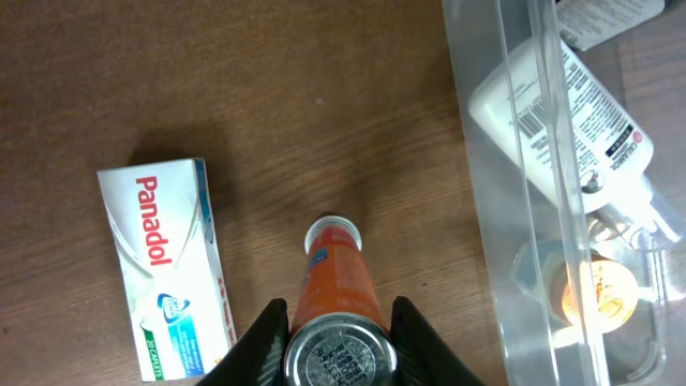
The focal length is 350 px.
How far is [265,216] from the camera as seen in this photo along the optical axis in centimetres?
21.8

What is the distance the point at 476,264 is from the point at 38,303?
0.28 m

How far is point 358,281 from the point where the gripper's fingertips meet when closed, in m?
0.02

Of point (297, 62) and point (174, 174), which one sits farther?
point (297, 62)

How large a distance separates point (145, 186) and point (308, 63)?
0.381 feet

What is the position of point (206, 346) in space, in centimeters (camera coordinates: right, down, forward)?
(-7.7, 8.5, 19.3)

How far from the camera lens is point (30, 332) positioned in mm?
214

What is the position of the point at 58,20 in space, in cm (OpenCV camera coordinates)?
(-16.8, -10.1, 20.2)

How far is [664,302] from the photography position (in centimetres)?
23.9

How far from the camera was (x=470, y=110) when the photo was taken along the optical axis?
0.21 meters

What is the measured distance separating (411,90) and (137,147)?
0.17 m

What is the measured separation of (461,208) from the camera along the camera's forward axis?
8.86 inches

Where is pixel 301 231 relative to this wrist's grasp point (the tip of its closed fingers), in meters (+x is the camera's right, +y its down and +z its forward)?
(-0.026, -0.010, 0.125)

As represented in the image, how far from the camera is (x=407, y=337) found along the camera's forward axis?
7.2 cm

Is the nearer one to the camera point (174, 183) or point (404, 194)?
point (174, 183)

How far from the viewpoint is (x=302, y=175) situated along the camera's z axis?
217 millimetres

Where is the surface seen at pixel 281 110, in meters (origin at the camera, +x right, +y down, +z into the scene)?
(-0.039, -0.051, 0.214)

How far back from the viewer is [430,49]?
0.22m

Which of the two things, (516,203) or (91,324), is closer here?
(516,203)

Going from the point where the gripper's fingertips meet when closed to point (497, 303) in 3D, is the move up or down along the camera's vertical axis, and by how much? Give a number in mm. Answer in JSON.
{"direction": "down", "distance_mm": 40}

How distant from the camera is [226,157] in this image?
214 mm

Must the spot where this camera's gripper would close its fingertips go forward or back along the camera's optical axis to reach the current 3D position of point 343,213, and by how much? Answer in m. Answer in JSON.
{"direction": "forward", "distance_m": 0.125}

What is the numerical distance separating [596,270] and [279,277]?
176 mm

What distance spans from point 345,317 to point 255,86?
0.17 meters

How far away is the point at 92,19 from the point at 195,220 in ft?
0.45
